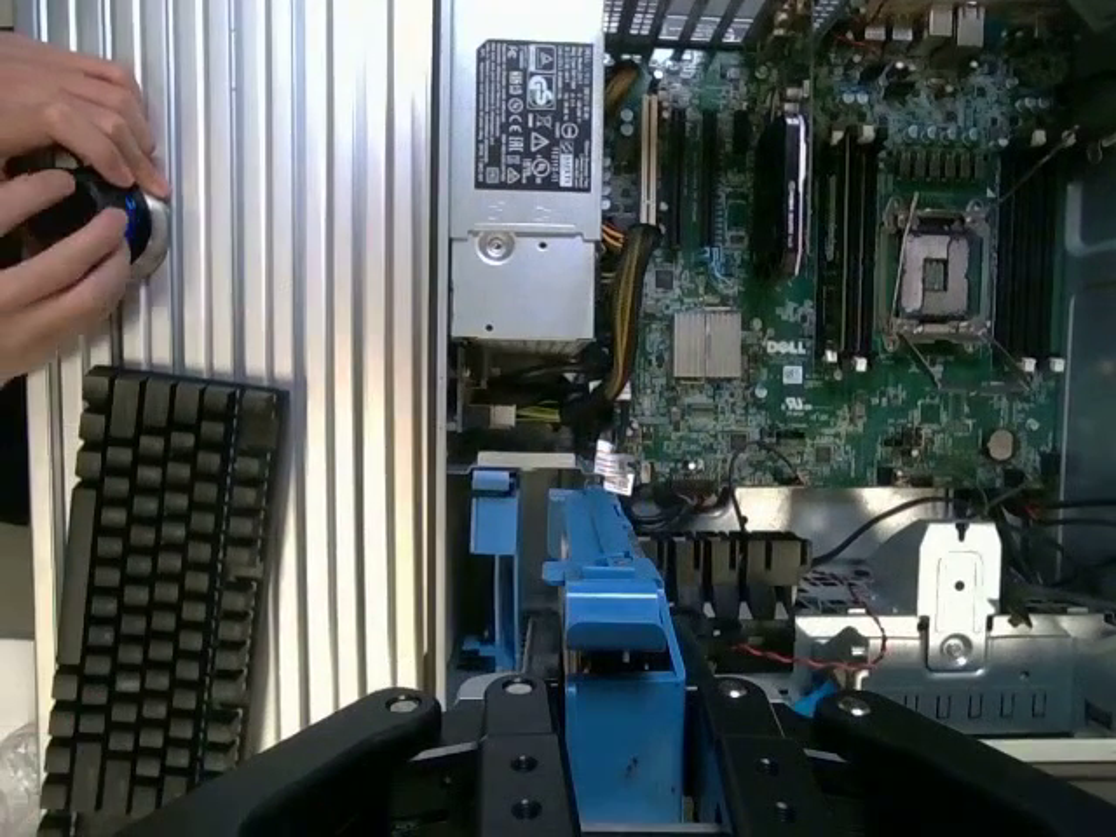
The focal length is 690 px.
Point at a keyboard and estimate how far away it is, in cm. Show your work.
Position in the image: (159, 578)
Edges: (64, 593), (254, 613)
Span in pixels = sqrt((254 - 64)^2 + (613 - 593)^2) = 191 px
Actual span ≈ 12.0 cm
Depth = focal length * actual span / span in pixels = 690 * 12.0 / 191 = 43.4 cm
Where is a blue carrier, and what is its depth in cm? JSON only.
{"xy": [611, 630], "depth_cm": 11.8}
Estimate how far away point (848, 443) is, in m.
0.462
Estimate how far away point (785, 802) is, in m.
0.079
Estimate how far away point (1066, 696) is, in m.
0.391
